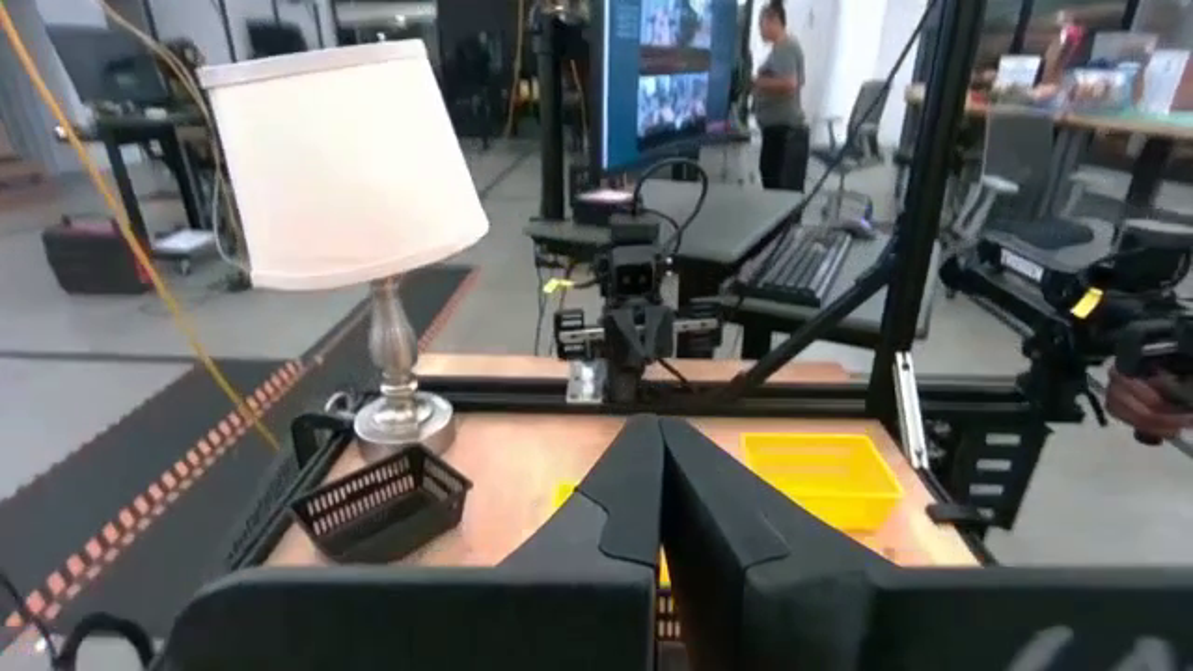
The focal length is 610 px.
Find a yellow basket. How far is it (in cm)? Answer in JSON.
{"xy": [826, 468], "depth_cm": 71.3}
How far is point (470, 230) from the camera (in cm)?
63.8
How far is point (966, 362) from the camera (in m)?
2.918
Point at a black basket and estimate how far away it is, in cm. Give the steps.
Position in the image: (375, 513)
Edges: (315, 542), (463, 476)
Apparent size = sqrt((463 - 315)**2 + (542 - 476)**2) = 162 px
Physical size ~ 15.7 cm
Depth = focal length * physical size / apparent size = 610 * 15.7 / 162 = 59.1 cm
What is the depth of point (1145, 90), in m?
3.717
